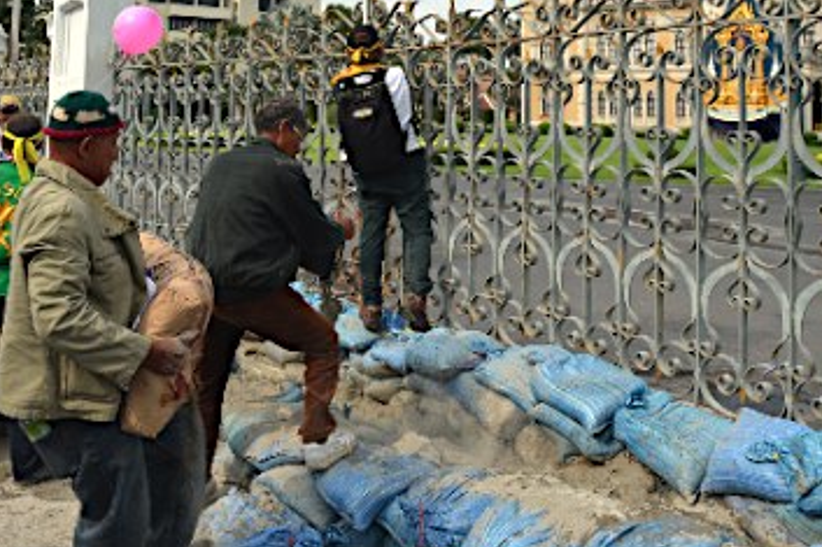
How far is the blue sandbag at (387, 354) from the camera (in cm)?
493.9
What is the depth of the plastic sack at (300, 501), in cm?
368.0
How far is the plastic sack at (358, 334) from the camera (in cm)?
539.8
